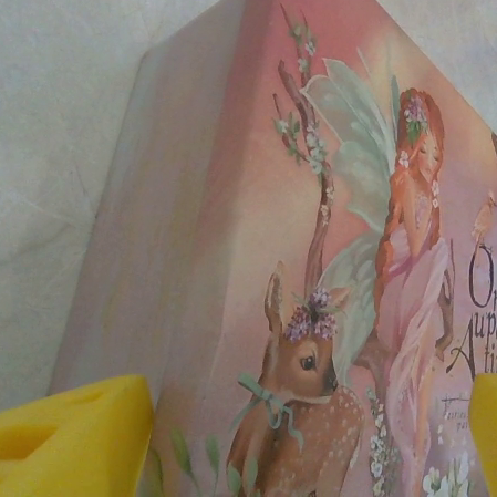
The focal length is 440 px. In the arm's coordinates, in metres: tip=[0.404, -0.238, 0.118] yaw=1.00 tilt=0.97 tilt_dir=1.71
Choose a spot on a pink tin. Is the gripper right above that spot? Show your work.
Pink tin: at (292, 242)
Where the gripper would land: (279, 390)
Error right in the image ≈ 0.003 m
Error up in the image ≈ 0.034 m
Image right, in the arm's axes = (cos(yaw), sin(yaw)) = (cos(1.00), sin(1.00)) = (0.540, 0.841)
Image up, in the arm's axes = (-sin(yaw), cos(yaw)) = (-0.841, 0.540)
Move = error right · image right + error up · image up = 0.003 · (0.540, 0.841) + 0.034 · (-0.841, 0.540) = (-0.027, 0.021) m
Target = tip + move = (0.404, -0.238) + (-0.027, 0.021) = (0.377, -0.217) m
Distance to move = √((-0.027)² + 0.021²) = 0.034 m
Lined up (within 0.02 m)? 0.034 ≥ 0.02, so no
